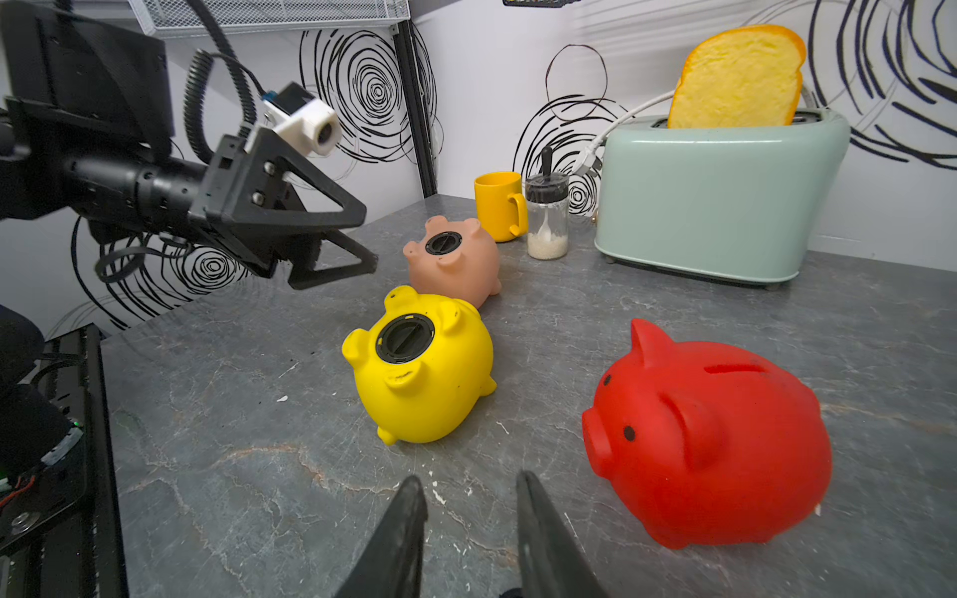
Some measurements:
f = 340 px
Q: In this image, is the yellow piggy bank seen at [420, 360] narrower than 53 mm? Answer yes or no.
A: no
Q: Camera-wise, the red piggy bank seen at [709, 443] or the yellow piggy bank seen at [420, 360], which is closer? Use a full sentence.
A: Checking the red piggy bank seen at [709, 443] against the yellow piggy bank seen at [420, 360], the one with less depth is the red piggy bank.
